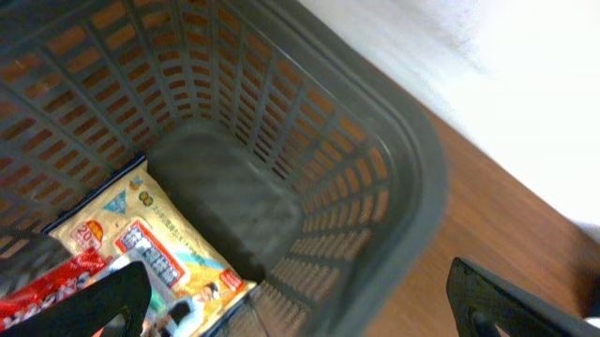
Q: how far are the fingertips from the cream snack packet? Give it in centimetres. A rough figure will do.
34

